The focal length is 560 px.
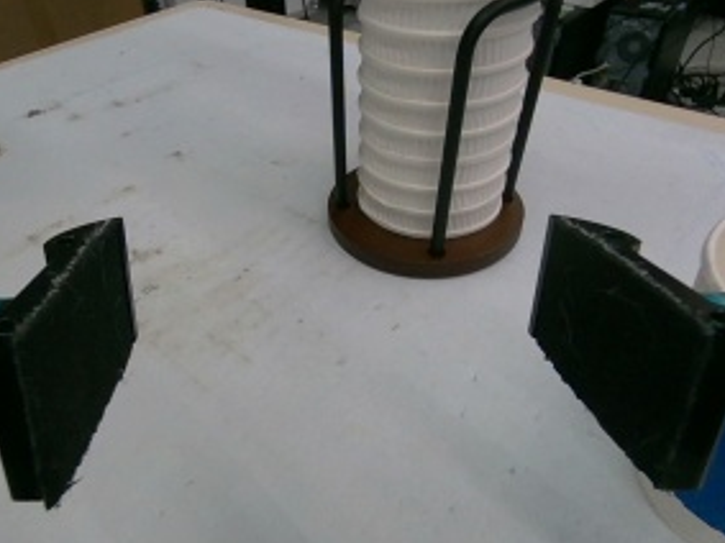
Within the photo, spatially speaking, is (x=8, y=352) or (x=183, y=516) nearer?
(x=8, y=352)

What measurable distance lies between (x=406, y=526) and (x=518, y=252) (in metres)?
0.163

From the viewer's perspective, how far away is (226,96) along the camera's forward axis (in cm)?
46.4

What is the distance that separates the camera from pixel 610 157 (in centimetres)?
37.8

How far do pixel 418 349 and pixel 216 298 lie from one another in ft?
0.336

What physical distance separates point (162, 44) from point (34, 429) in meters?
0.592

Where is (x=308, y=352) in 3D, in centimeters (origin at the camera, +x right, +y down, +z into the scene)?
(-2.5, 3.6, 24.9)

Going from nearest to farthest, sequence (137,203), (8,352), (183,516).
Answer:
(8,352)
(183,516)
(137,203)

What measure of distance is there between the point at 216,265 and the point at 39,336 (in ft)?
0.744

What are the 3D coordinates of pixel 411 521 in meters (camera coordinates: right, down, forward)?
(0.016, 0.085, 0.192)

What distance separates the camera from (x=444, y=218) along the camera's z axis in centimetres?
26.8

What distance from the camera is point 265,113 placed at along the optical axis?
43.7cm

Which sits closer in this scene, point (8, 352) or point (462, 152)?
point (8, 352)

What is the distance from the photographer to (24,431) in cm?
6.7

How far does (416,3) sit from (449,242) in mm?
114

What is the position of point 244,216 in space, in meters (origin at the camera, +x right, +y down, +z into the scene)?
(-0.071, -0.033, 0.328)

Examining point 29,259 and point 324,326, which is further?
point 29,259

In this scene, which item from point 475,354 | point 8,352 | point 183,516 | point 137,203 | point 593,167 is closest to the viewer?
point 8,352

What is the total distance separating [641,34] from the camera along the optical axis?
155.2 cm

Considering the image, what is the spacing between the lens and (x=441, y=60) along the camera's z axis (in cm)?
23.3

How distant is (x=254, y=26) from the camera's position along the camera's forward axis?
0.604 metres

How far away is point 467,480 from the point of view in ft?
0.671

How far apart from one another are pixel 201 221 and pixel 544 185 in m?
0.208
